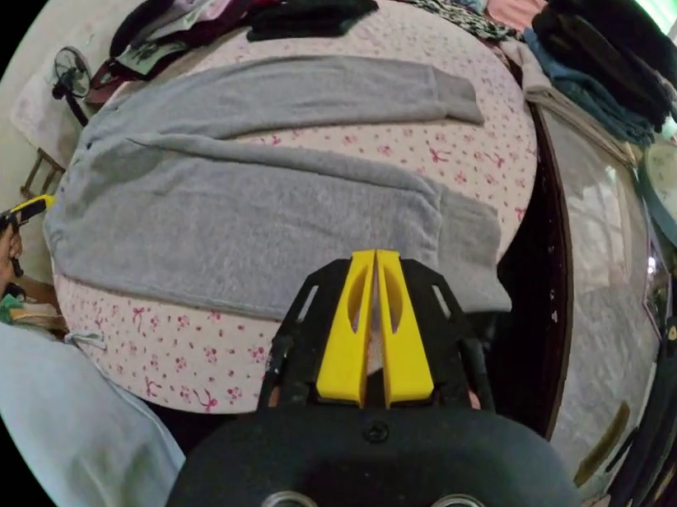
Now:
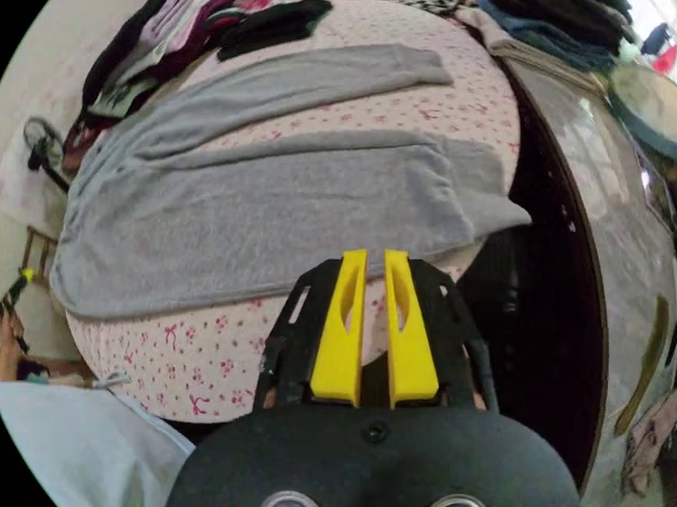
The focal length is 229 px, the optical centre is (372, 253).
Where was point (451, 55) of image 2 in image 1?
[484, 90]
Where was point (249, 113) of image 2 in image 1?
[258, 108]
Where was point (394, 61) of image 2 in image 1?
[426, 86]
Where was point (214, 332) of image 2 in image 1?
[174, 328]
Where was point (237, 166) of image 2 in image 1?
[230, 166]
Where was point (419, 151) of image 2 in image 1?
[413, 199]
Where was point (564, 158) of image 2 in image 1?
[569, 234]
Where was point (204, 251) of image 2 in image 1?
[180, 247]
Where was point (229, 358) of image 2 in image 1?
[183, 356]
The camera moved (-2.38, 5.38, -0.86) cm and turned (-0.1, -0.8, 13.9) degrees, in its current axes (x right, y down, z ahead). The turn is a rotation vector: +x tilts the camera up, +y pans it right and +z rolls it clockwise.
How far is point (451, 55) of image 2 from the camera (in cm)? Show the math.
Match in image 1: (484, 90)
Lens distortion: too large to triangulate
Depth ≈ 37.7 cm
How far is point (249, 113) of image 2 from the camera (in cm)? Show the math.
Match in image 1: (258, 108)
Lens distortion: too large to triangulate
Depth ≈ 32.1 cm
